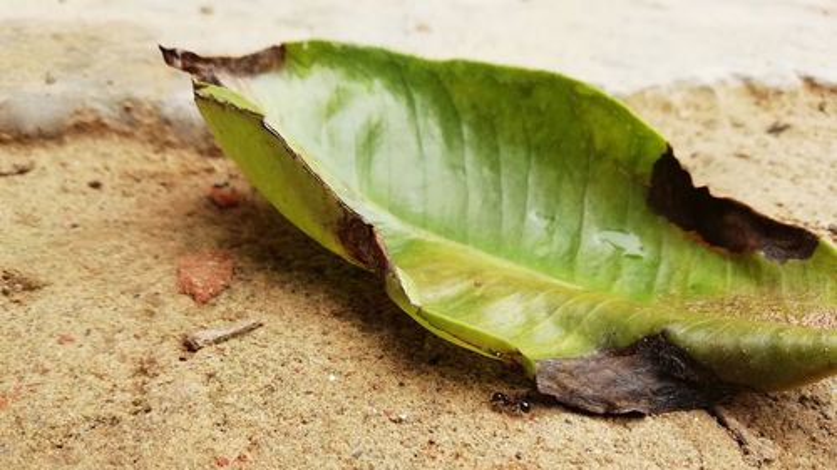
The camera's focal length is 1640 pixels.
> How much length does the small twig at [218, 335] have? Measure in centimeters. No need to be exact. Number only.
1
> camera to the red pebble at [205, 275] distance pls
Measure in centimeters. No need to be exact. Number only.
23
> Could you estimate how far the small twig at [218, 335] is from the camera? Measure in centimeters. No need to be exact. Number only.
22
